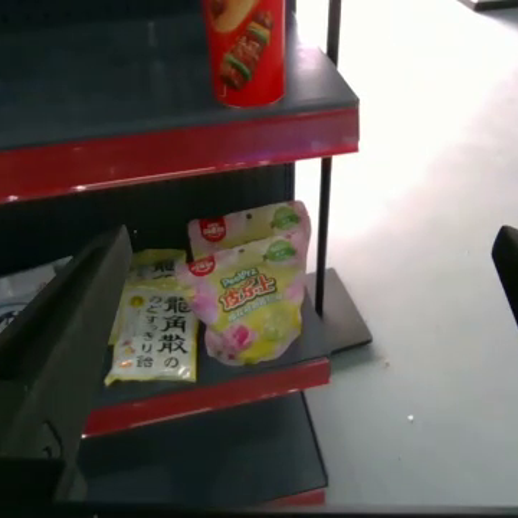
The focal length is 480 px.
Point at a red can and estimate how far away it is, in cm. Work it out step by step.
Position in the image: (243, 71)
Endpoints: (210, 53), (284, 53)
Span in pixels = 284 - 210 = 74 px
Actual span ≈ 6.1 cm
Depth = focal length * actual span / span in pixels = 480 * 6.1 / 74 = 39.6 cm
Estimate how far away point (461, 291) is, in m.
1.49
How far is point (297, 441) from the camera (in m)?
1.04
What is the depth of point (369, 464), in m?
1.12
